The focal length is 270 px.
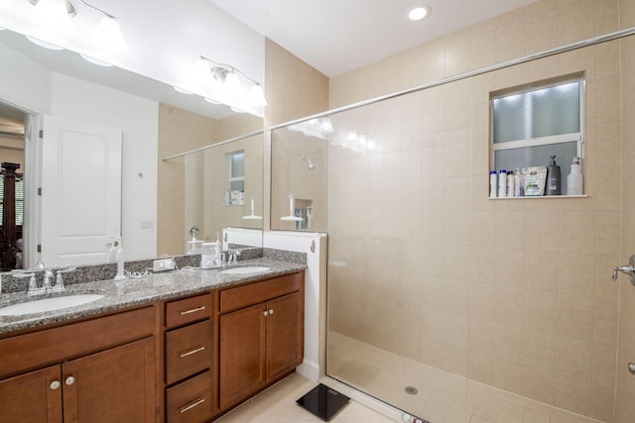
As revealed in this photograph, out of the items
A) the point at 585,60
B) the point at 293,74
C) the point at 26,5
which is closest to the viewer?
the point at 26,5

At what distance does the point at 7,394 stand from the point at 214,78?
209 cm

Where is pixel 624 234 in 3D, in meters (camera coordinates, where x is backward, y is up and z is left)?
(-1.57, -0.13, -1.77)

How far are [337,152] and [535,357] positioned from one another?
6.90 ft

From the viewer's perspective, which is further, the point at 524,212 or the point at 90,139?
the point at 524,212

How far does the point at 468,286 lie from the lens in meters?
2.05

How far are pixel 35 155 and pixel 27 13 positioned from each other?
0.71 m

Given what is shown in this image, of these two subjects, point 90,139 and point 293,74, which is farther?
point 293,74

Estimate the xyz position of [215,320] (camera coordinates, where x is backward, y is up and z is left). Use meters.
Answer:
(-1.55, -0.62, 0.58)

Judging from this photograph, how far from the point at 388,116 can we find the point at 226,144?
1.37 m

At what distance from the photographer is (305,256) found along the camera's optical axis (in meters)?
2.20

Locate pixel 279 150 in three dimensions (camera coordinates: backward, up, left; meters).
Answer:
(-2.54, 0.57, 0.36)

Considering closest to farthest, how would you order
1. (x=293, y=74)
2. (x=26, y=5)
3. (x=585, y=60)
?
(x=26, y=5)
(x=585, y=60)
(x=293, y=74)

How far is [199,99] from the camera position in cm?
209

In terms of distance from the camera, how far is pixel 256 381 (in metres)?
1.78

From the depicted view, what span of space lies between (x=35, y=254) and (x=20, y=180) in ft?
1.24

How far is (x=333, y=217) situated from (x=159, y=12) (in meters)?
1.92

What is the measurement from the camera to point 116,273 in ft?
5.30

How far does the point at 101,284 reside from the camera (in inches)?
58.4

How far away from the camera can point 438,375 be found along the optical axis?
199cm

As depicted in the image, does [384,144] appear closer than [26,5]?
No

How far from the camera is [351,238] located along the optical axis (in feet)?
7.54

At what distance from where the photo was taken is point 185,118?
2004mm
